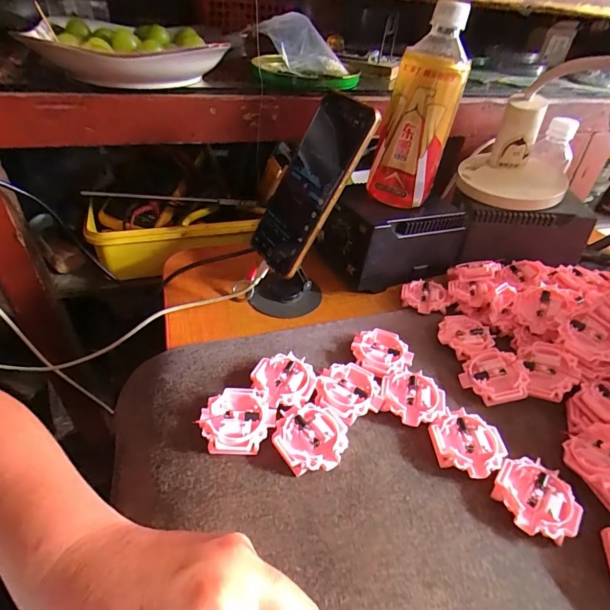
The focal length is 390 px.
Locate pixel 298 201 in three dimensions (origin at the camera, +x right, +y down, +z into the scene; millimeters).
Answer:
(-6, -98, 374)

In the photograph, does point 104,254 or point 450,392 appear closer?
point 450,392

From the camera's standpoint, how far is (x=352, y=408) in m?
0.31

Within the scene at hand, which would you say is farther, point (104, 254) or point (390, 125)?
point (104, 254)

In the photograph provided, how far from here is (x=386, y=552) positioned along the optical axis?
24.8 cm

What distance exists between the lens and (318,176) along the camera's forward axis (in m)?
0.36

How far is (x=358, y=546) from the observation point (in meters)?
0.25

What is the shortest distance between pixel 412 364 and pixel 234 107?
33.2cm

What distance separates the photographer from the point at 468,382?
0.35 meters

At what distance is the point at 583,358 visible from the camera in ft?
1.14

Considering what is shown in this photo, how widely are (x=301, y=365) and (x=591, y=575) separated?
0.24 meters

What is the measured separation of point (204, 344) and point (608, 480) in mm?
331

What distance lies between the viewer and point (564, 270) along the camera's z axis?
0.45 m

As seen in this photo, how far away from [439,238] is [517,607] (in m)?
0.34

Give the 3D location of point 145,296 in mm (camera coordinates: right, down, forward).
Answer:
(-224, -12, 553)

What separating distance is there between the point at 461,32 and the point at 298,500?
43.3 centimetres

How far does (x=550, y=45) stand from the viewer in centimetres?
67.6

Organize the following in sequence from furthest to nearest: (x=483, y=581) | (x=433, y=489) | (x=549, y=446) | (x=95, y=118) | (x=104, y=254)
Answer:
1. (x=104, y=254)
2. (x=95, y=118)
3. (x=549, y=446)
4. (x=433, y=489)
5. (x=483, y=581)

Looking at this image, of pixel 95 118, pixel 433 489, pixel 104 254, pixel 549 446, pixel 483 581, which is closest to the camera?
pixel 483 581

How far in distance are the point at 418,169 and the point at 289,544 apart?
1.202 ft

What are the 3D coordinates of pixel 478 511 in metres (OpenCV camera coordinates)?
(0.120, 0.143, 0.273)

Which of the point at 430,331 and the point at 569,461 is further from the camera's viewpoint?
the point at 430,331

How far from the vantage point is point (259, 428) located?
290mm
